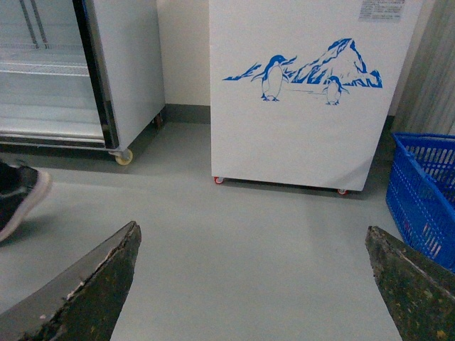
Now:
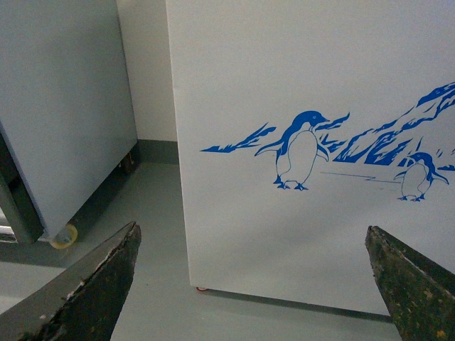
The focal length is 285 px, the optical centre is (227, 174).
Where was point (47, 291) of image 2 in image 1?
on the gripper
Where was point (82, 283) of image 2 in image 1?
on the gripper
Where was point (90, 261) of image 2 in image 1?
on the gripper
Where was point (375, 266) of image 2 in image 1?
on the gripper
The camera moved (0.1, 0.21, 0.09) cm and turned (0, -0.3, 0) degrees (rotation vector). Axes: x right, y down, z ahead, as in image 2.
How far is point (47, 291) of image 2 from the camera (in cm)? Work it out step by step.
Same point in image 1: it moves with the camera, so can't triangulate
Estimated depth ~ 6.6 cm
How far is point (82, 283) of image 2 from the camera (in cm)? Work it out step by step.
Same point in image 1: it moves with the camera, so can't triangulate
Estimated depth ~ 6.8 cm
